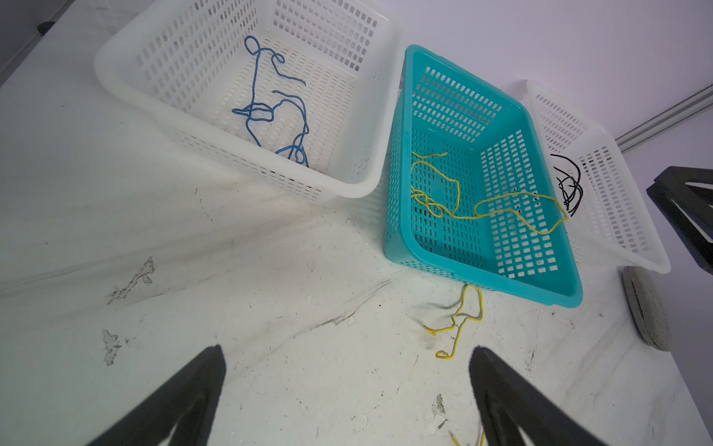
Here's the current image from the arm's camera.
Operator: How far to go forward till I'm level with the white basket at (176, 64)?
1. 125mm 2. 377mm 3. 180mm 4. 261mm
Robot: 4
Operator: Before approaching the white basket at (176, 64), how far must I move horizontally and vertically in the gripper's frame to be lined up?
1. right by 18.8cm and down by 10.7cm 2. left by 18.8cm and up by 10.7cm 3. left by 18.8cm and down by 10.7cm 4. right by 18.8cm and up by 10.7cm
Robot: 2
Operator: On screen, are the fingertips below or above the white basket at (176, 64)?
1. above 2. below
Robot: 2
